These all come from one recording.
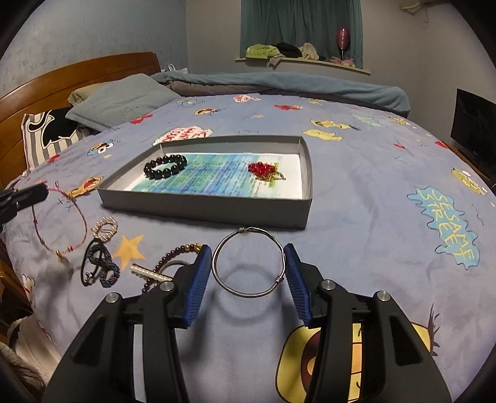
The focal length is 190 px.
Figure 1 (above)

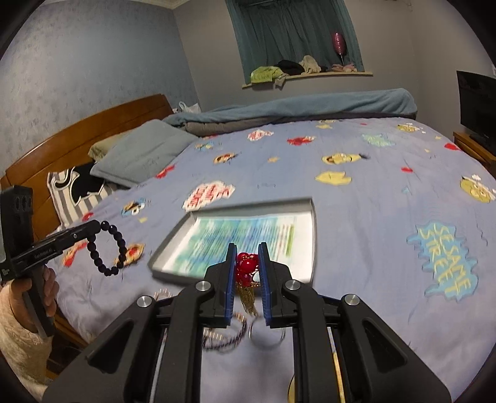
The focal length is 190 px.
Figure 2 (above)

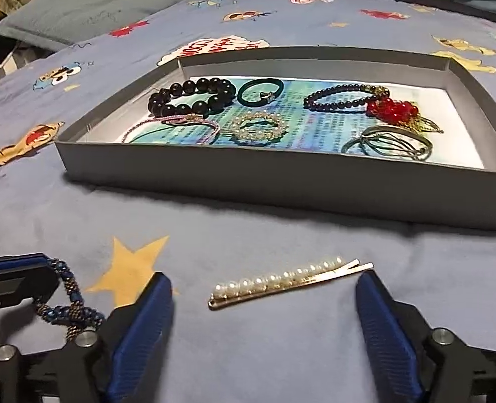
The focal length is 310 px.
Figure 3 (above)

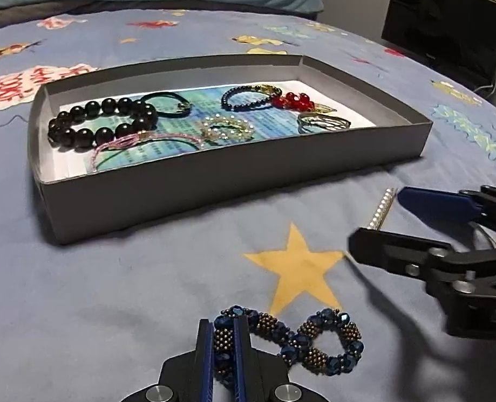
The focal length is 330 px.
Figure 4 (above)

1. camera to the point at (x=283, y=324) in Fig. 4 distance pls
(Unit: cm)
12.9
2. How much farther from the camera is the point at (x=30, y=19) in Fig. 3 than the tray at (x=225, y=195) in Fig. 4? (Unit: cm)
43.2
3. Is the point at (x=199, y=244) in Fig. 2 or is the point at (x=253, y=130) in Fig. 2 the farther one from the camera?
point at (x=253, y=130) in Fig. 2
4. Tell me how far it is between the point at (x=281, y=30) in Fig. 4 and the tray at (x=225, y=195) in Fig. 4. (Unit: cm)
76.9
